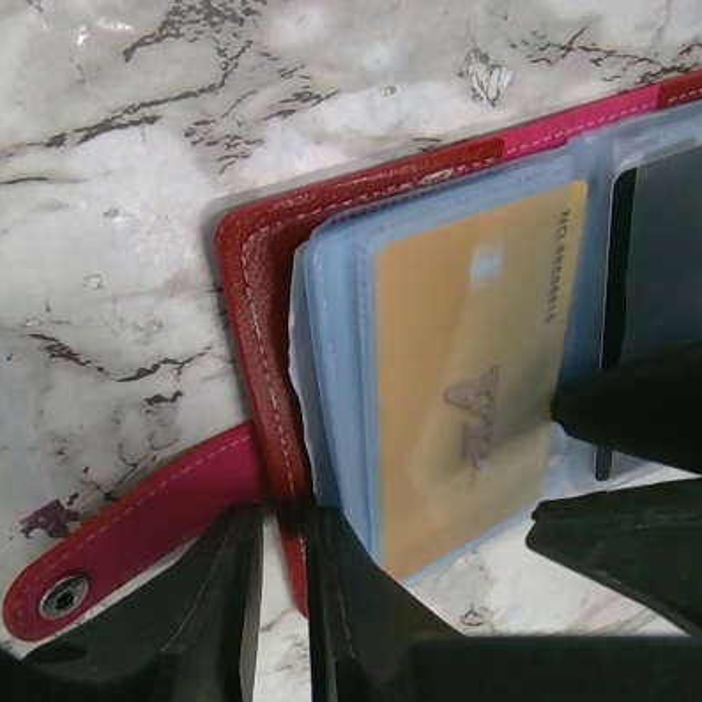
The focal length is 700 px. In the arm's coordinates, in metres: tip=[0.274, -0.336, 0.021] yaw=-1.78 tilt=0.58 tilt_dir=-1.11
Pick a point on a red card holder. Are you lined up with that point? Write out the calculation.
Red card holder: at (251, 464)
Spot straight below the gripper: (282, 518)
Error right in the picture ≈ -0.005 m
Error up in the picture ≈ 0.013 m
Picture right, in the arm's axes = (cos(yaw), sin(yaw)) = (cos(-1.78), sin(-1.78)) = (-0.208, -0.978)
Picture up, in the arm's axes = (-sin(yaw), cos(yaw)) = (0.978, -0.208)
Move = error right · picture right + error up · picture up = -0.005 · (-0.208, -0.978) + 0.013 · (0.978, -0.208) = (0.014, 0.002) m
Goal = tip + move = (0.274, -0.336) + (0.014, 0.002) = (0.288, -0.334) m
Distance to move = √(0.014² + 0.002²) = 0.014 m
Lined up (within 0.02 m)? 0.014 < 0.02, so yes
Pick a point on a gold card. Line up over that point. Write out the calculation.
Gold card: at (476, 290)
Spot straight below the gripper: (282, 518)
Error right in the picture ≈ 0.040 m
Error up in the picture ≈ 0.047 m
Picture right, in the arm's axes = (cos(yaw), sin(yaw)) = (cos(-1.78), sin(-1.78)) = (-0.208, -0.978)
Picture up, in the arm's axes = (-sin(yaw), cos(yaw)) = (0.978, -0.208)
Move = error right · picture right + error up · picture up = 0.040 · (-0.208, -0.978) + 0.047 · (0.978, -0.208) = (0.038, -0.049) m
Goal = tip + move = (0.274, -0.336) + (0.038, -0.049) = (0.312, -0.385) m
Distance to move = √(0.038² + (-0.049)²) = 0.062 m
Lined up before moving (within 0.02 m)? 0.062 ≥ 0.02, so no
